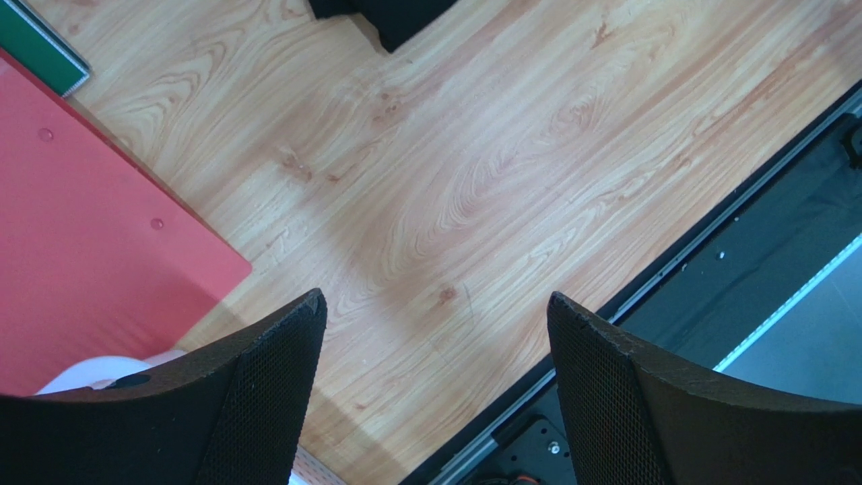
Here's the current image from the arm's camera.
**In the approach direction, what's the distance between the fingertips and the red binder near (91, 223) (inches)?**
5.3 inches

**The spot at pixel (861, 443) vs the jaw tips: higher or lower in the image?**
lower

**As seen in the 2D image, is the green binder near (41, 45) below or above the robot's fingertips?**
above

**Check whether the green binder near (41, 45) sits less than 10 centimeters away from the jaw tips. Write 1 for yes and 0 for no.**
0

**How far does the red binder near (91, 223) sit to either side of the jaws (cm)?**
left: 25.5 centimeters

